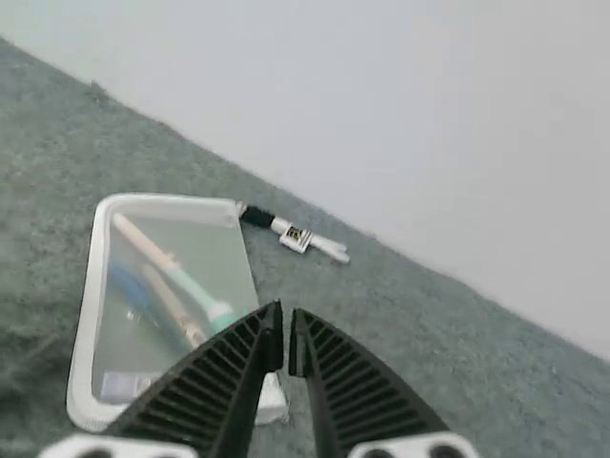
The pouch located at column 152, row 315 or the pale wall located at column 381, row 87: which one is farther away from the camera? pale wall
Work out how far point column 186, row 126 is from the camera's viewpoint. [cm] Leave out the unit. 58.8
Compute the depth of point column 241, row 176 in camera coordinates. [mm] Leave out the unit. 529
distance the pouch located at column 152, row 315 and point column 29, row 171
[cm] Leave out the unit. 20.0
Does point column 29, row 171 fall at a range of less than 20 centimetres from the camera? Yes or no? No.
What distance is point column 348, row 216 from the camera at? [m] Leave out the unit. 0.545
